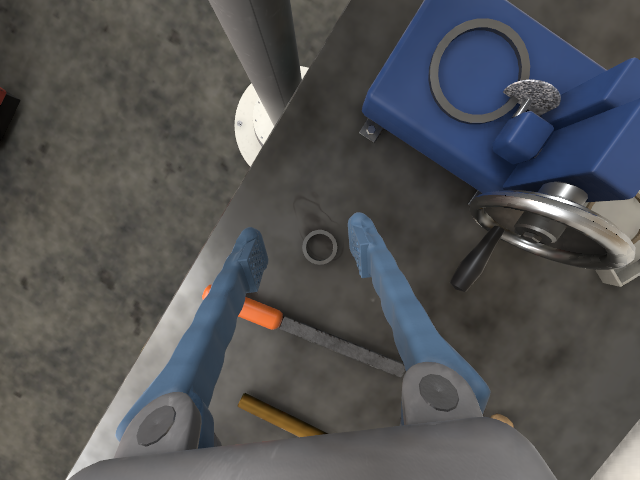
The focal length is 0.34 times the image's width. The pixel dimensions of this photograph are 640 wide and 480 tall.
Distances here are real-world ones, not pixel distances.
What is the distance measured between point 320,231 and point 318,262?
4.1 cm

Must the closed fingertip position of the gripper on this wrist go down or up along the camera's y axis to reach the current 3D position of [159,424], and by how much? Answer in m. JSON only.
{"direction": "down", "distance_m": 0.049}

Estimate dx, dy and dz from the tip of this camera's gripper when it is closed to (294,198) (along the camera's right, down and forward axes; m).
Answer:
(-0.024, -0.056, 0.137)

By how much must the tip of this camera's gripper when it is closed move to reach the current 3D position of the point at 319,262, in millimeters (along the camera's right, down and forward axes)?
(9, 29, 136)

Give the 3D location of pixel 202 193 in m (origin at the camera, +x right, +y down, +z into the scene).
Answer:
(-0.581, -0.230, 1.169)

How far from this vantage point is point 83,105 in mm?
1140

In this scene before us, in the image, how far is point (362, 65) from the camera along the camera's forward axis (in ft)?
0.981

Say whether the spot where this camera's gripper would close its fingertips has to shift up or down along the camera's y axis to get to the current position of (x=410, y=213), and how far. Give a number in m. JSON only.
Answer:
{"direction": "up", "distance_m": 0.036}

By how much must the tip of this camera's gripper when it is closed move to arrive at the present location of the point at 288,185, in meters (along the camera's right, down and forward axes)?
(-0.032, -0.073, 0.136)

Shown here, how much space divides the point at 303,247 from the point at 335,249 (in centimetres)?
4.2

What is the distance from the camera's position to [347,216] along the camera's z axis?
0.315 m

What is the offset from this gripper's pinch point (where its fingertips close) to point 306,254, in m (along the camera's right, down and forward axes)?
(-0.008, 0.018, 0.135)

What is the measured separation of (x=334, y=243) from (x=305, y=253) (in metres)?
0.040

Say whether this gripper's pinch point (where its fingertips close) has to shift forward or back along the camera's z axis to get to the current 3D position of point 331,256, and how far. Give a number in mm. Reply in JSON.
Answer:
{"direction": "forward", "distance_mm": 135}

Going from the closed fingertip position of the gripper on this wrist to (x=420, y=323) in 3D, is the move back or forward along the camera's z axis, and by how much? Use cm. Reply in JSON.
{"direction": "back", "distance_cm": 9.1}

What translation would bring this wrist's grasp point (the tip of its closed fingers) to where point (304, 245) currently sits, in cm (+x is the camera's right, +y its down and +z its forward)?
(-1.1, 0.7, 13.4)

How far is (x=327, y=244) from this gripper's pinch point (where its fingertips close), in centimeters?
14.3

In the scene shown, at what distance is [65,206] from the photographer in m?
1.182

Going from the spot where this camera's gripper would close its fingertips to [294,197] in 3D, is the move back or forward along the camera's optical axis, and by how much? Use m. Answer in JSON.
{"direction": "forward", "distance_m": 0.136}

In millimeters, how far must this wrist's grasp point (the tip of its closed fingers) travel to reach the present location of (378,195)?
172
